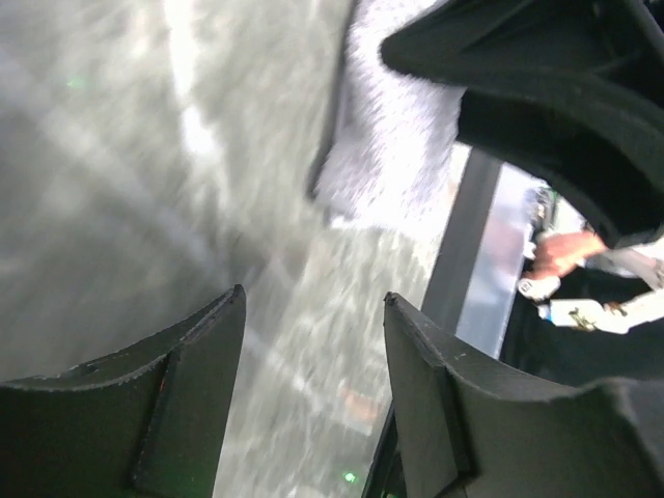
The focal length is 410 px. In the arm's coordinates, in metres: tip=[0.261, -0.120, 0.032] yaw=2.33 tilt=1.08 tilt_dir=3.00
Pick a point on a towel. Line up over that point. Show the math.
Towel: at (390, 173)
Going straight down, the gripper lands at: (259, 283)
Gap right in the picture: about 0.046 m
Gap up in the picture: about 0.042 m
Picture right, in the arm's axes = (cos(yaw), sin(yaw)) = (cos(2.33), sin(2.33)) = (-0.688, 0.725)
Picture up, in the arm's axes = (-sin(yaw), cos(yaw)) = (-0.725, -0.688)
Move = gap right * picture right + gap up * picture up = 0.046 * (-0.688, 0.725) + 0.042 * (-0.725, -0.688) = (-0.062, 0.004) m
Goal = tip + move = (0.261, -0.120) + (-0.062, 0.004) = (0.199, -0.116) m
Length of the move = sqrt((-0.062)^2 + 0.004^2) = 0.062 m
Already lined up (within 0.02 m)? 0.062 >= 0.02, so no
